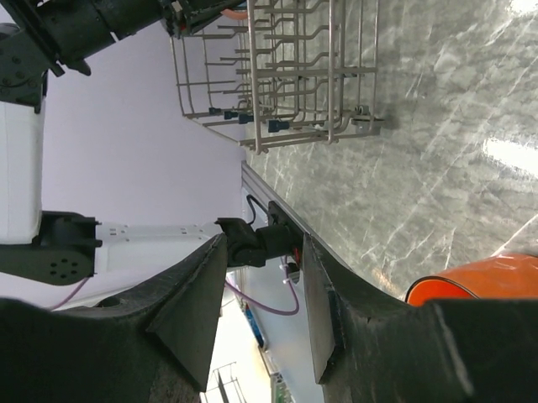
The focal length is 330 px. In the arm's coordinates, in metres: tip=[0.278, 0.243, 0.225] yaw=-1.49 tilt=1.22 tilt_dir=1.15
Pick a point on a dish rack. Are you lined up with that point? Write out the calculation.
Dish rack: pixel (307, 91)
Going straight down, the gripper lands: right of the image
Gap right in the image ~ -0.328 m
Gap up in the image ~ 0.029 m
Image right, in the arm's axes = (cos(yaw), sin(yaw)) = (cos(-1.49), sin(-1.49)) = (0.081, -0.997)
Image up, in the arm's axes = (-sin(yaw), cos(yaw)) = (0.997, 0.081)
Move = gap right * image right + gap up * image up = -0.328 * (0.081, -0.997) + 0.029 * (0.997, 0.081) = (0.002, 0.329) m
Goal = tip + move = (0.278, 0.243) + (0.002, 0.329) = (0.280, 0.572) m
Length of the move = sqrt(0.002**2 + 0.329**2) = 0.329 m
Lined up (within 0.02 m)? 0.329 >= 0.02, so no
